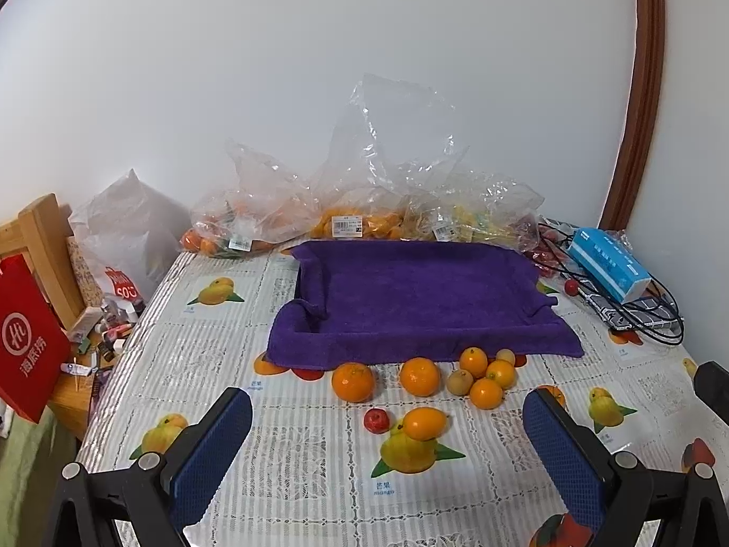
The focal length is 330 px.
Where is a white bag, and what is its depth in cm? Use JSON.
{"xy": [127, 232], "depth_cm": 45.7}
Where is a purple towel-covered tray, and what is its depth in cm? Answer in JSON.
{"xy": [371, 301], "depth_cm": 43.6}
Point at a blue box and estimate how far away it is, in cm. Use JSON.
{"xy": [604, 258], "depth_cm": 47.8}
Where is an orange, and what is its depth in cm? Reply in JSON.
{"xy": [419, 373], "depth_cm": 31.6}
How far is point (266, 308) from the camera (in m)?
0.413
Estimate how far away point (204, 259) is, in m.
0.495
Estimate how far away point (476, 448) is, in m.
0.279
